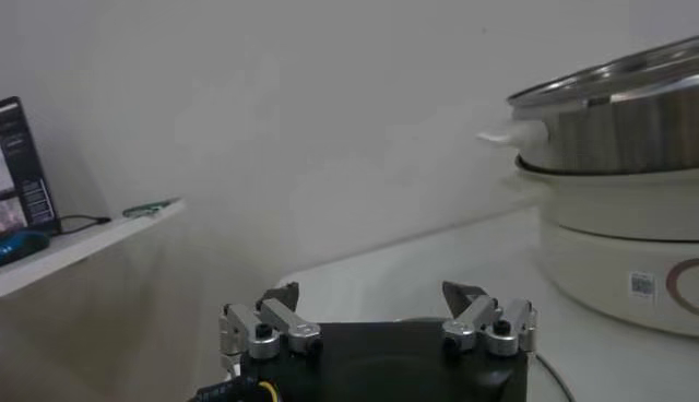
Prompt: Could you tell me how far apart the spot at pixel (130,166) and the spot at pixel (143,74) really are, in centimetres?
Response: Roughly 18.3 cm.

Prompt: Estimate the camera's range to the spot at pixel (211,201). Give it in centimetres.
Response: Roughly 72.3 cm.

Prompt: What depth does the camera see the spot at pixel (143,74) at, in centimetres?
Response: Roughly 67.5 cm.

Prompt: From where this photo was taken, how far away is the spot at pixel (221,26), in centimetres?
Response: Roughly 64.2 cm.

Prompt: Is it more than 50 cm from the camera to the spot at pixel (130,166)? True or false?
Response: True.

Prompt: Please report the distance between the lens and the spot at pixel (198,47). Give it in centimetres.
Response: Roughly 65.4 cm.

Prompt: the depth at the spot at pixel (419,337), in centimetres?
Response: Roughly 16.2 cm.

